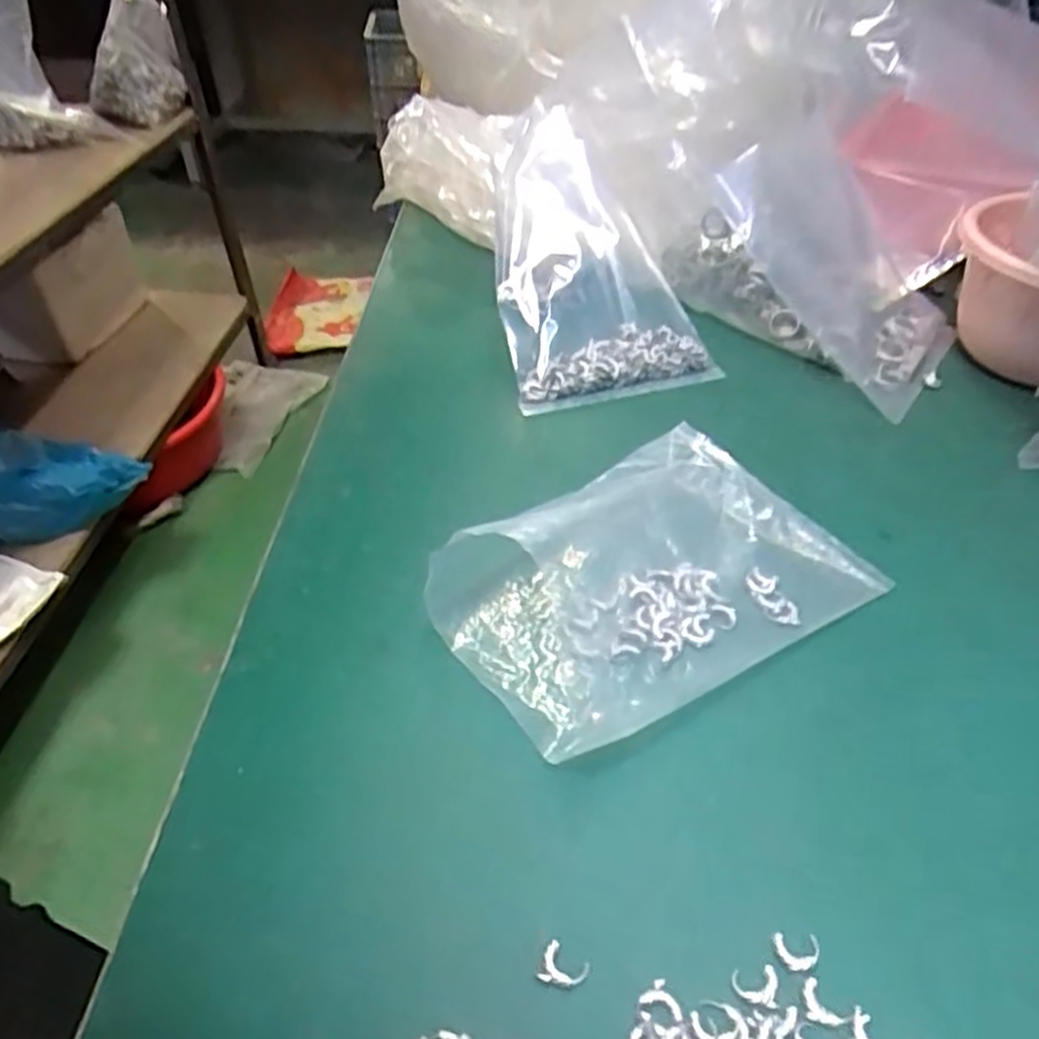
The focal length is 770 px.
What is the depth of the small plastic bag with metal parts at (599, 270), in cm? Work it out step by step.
Endpoints: (558, 104), (621, 398)
True span ≈ 21.2 cm
Apparent span = √((621 - 558)² + (398 - 104)²) = 301 px
Distance = focal length · true span / apparent span = 770 · 21.2 / 301 = 54.2 cm
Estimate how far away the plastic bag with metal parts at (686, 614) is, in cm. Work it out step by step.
Endpoints: (426, 605), (889, 581)
True span ≈ 22.3 cm
Apparent span = √((889 - 426)² + (605 - 581)²) = 464 px
Distance = focal length · true span / apparent span = 770 · 22.3 / 464 = 37.0 cm
